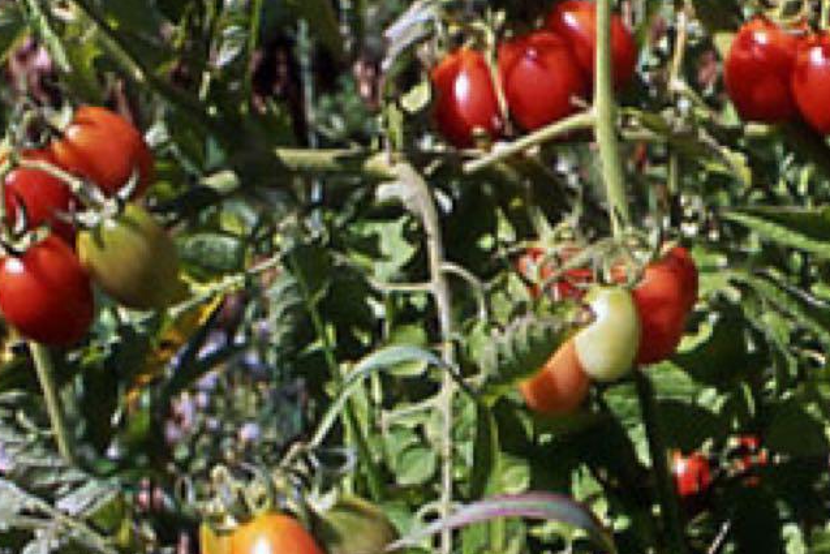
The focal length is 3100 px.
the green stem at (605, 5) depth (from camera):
1.154 meters.
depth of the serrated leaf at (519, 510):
1.019 meters.
